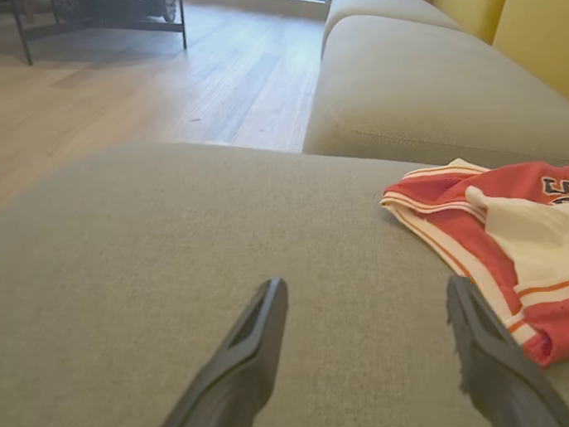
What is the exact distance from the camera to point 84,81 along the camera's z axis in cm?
174.7

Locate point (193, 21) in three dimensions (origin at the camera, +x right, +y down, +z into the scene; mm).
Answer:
(-564, -1226, 2887)

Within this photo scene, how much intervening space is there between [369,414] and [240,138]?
126.3 cm

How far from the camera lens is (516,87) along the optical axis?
801mm

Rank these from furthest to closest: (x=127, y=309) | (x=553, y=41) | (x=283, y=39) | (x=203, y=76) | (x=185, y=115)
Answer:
(x=283, y=39), (x=203, y=76), (x=185, y=115), (x=553, y=41), (x=127, y=309)

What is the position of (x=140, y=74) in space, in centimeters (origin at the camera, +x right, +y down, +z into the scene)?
(-57.7, -56.7, 186.8)

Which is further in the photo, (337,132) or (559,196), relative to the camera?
(337,132)

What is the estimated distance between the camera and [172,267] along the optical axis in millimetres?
272

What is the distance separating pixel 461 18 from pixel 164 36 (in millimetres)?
1599

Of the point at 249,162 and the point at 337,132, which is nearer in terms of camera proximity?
the point at 249,162

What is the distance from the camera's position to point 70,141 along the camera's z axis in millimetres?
1298

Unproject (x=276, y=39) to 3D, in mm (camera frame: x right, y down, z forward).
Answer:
(-36, -1081, 2700)

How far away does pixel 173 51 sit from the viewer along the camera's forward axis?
87.04 inches

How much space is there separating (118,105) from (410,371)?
61.40 inches

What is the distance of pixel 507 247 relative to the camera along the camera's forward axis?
26.1 centimetres

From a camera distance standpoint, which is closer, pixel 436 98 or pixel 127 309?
pixel 127 309

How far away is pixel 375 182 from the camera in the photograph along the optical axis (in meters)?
0.378

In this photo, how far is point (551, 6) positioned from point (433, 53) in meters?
0.414

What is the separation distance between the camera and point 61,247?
29.7cm

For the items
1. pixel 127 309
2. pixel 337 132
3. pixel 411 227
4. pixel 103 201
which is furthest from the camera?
pixel 337 132

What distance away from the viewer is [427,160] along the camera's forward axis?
593 mm

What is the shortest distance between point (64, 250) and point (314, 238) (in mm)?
164

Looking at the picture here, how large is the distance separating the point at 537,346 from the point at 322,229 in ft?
0.544
